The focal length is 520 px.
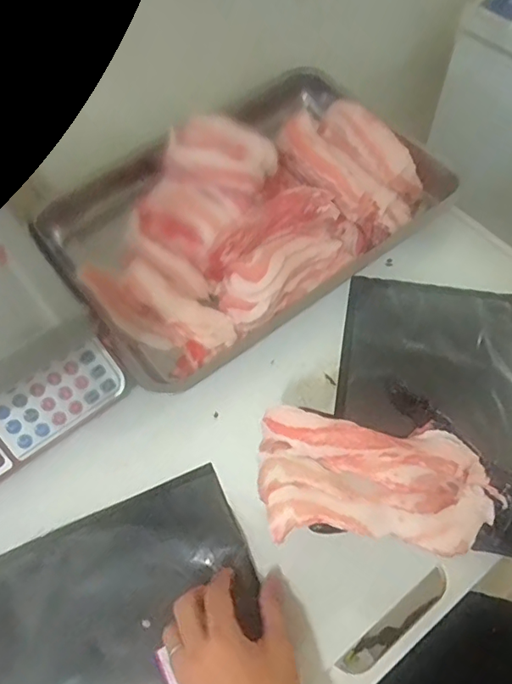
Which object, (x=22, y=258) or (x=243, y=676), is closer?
(x=243, y=676)

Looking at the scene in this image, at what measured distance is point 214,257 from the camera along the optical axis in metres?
0.633

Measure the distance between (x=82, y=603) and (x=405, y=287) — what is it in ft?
1.591

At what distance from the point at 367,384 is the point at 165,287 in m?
0.269

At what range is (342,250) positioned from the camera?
64.8cm

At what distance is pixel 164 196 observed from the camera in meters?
0.672

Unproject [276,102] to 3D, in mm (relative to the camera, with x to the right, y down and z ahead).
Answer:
(34, -387, 834)

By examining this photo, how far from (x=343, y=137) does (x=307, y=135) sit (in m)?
0.051

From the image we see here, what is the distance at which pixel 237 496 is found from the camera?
20.58 inches

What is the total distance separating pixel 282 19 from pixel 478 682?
1382 millimetres

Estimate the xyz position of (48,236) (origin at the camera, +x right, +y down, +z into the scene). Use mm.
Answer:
(-270, -138, 673)

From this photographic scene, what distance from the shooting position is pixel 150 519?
51.3 cm

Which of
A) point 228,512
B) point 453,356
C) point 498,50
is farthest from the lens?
point 498,50

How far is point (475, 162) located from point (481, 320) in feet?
2.094

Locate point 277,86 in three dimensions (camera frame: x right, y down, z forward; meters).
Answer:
(0.034, -0.407, 0.821)

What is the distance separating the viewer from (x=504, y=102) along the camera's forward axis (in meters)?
0.928

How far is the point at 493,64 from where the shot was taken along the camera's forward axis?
0.909 metres

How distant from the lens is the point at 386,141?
0.651 meters

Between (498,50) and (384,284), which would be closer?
(384,284)

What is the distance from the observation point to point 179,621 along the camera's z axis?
1.402 ft

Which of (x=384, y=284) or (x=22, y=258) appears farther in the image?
(x=384, y=284)

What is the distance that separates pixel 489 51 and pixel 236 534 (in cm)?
92.6

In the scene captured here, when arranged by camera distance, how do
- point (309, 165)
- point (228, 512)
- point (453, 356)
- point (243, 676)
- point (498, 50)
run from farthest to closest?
1. point (498, 50)
2. point (309, 165)
3. point (453, 356)
4. point (228, 512)
5. point (243, 676)
